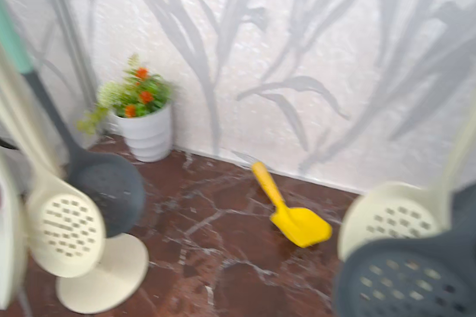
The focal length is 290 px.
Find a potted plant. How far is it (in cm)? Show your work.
Position in the image: (135, 98)
Opposite edges: (101, 87), (171, 132)
Span in the image = sqrt((171 - 101)^2 + (132 - 87)^2) = 83 px
Real span: about 17.9 cm
Distance from the camera = focal length * real span / span in the image = 290 * 17.9 / 83 = 62.5 cm
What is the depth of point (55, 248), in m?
0.344
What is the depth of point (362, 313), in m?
0.243
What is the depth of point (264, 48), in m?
0.520
